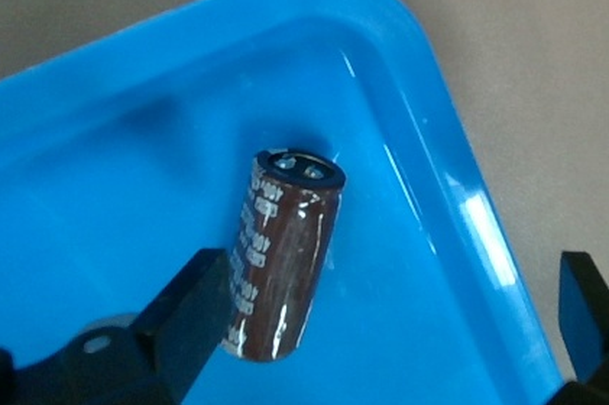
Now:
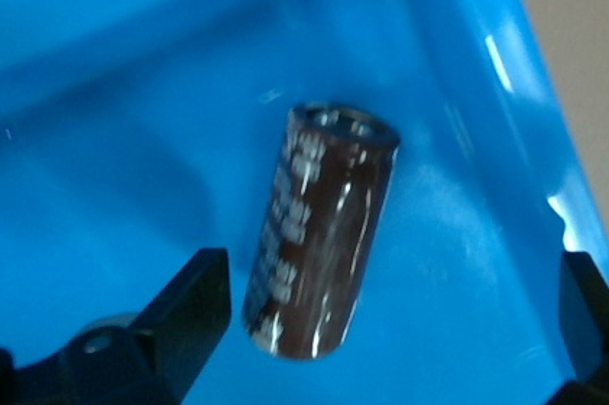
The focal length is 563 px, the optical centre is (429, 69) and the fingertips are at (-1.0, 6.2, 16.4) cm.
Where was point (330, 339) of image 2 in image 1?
[287, 344]
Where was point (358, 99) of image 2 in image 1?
[312, 144]
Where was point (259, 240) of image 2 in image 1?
[229, 263]
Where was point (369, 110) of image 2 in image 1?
[321, 154]
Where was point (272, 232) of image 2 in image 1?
[239, 257]
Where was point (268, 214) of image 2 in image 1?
[236, 240]
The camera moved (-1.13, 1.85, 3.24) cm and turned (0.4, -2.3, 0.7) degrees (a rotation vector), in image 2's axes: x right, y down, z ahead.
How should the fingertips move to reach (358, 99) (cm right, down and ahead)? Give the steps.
Same point in image 1: (312, 144)
Lens distortion: small
Corrected for the turn = (312, 144) rotated by (-0.4, 2.3, -0.7) degrees = (336, 149)
Disparity in y = 149 - 99 = 50 px
Pixels from centre = 149 - 69 = 80 px
Depth = (focal length × move down - pixels from centre × move ahead) / disparity = (563 × 1.85 - 80 × 3.24) / 50 = (1041.55 - 259.2) / 50 = 782.35 / 50 = 15.6 cm
Right of the camera = (x - centre x) × depth / focal length = (358 - 429) × 15.6 / 563 = -2.0 cm
Down from the camera = (y - centre y) × depth / focal length = (99 - 69) × 15.6 / 563 = 0.8 cm
Offset = (right, down, depth) - fingertips = (-2.0, 0.8, 15.6) - (-1.0, 6.2, 16.4) = (-1.0, -5.4, -0.8) cm
Between the fingers? no
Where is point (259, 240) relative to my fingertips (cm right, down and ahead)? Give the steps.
Same point in image 1: (229, 263)
Lens distortion: small
Corrected for the turn = (229, 263) rotated by (-0.4, 2.3, -0.7) degrees = (256, 267)
Disparity in y = 267 - 240 = 27 px
Pixels from centre = 267 - 69 = 198 px
Depth = (focal length × move down - pixels from centre × move ahead) / disparity = (563 × 1.85 - 198 × 3.24) / 27 = (1041.55 - 641.52) / 27 = 400.03 / 27 = 14.8 cm
Right of the camera = (x - centre x) × depth / focal length = (259 - 429) × 14.8 / 563 = -4.5 cm
Down from the camera = (y - centre y) × depth / focal length = (240 - 69) × 14.8 / 563 = 4.5 cm
Offset = (right, down, depth) - fingertips = (-4.5, 4.5, 14.8) - (-1.0, 6.2, 16.4) = (-3.5, -1.7, -1.6) cm
Between the fingers? no
